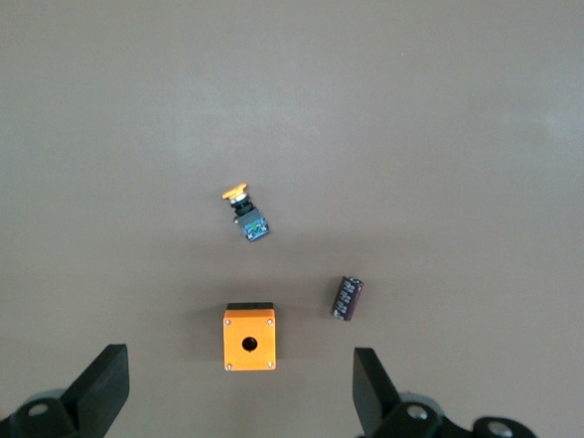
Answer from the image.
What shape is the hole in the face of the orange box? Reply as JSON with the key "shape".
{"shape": "circle"}
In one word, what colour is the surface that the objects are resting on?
Grey
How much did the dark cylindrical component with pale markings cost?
The photo doesn't show its price, so I can't tell.
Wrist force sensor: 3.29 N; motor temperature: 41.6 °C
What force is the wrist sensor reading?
The wrist force sensor reads 3.29 N.
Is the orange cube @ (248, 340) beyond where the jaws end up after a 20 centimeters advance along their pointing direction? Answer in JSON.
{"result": true}
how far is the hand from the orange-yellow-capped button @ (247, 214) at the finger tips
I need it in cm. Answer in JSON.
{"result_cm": 39.1}
